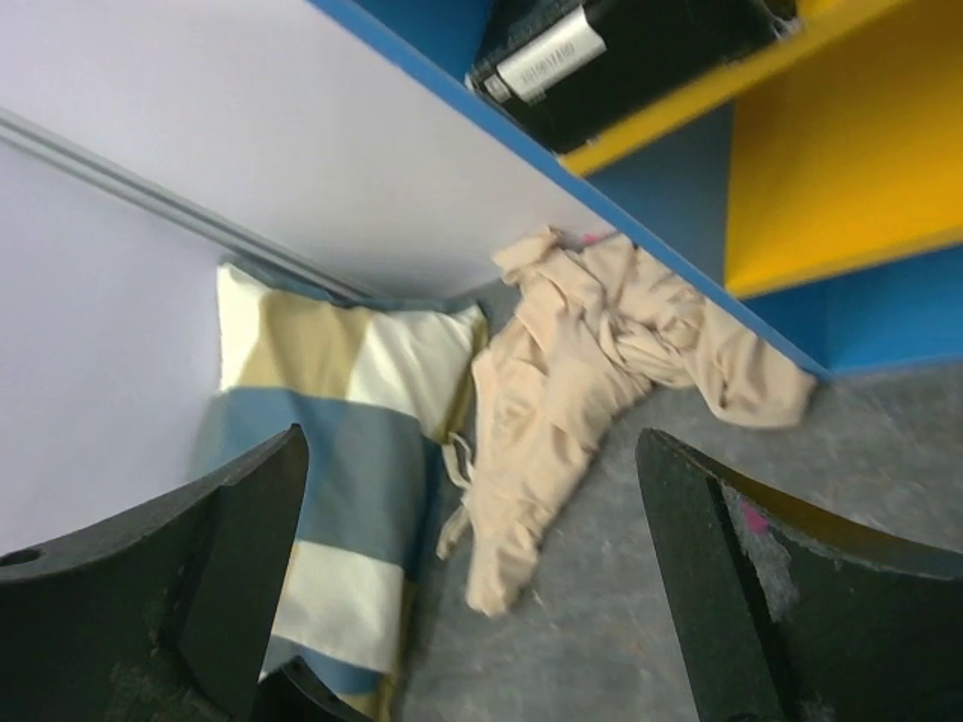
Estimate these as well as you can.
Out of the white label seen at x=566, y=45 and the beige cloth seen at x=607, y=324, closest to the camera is the white label.
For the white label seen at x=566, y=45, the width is 1.5 cm.
